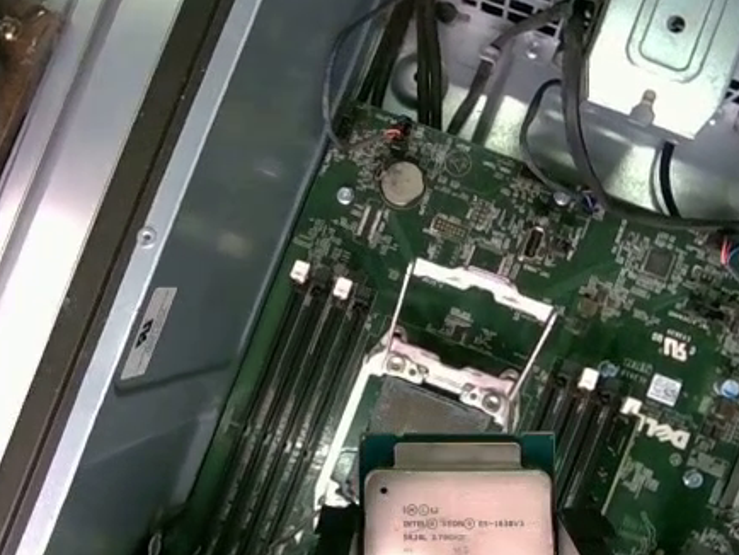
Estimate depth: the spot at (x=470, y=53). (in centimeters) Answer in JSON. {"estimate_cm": 33.1}
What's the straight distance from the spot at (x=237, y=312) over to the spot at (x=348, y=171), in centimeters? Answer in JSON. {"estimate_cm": 8.4}
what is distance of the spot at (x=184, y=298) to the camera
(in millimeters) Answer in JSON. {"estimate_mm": 230}
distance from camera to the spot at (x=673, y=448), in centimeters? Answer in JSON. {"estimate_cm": 29.6}
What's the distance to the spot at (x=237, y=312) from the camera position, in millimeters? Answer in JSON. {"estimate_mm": 293}
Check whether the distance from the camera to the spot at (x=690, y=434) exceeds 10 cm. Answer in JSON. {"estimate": true}
